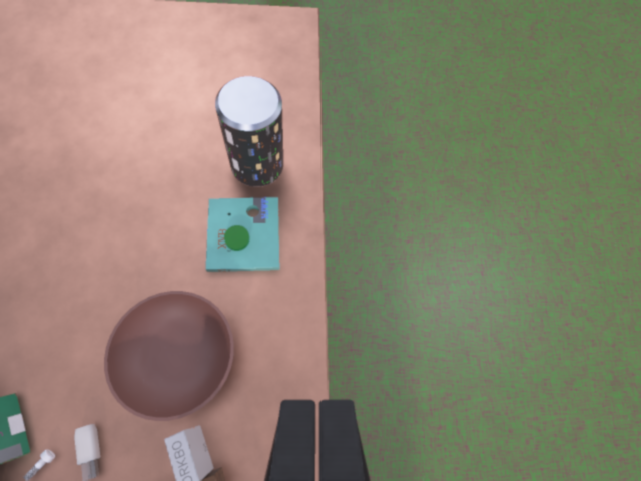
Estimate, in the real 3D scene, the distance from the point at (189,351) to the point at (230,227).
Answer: 139 mm
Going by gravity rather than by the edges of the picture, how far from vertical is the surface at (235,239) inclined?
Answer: 90°
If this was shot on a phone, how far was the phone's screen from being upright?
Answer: 69°
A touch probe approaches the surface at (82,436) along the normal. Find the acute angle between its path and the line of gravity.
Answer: 3°
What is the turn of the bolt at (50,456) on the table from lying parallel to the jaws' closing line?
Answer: 51°
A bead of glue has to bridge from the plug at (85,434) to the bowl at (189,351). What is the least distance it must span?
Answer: 42 mm
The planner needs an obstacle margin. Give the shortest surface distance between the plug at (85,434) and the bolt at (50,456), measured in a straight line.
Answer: 22 mm
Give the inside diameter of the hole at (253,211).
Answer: 15 mm
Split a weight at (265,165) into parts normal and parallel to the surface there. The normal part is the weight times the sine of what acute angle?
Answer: 0°
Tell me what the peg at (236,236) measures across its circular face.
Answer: 28 mm
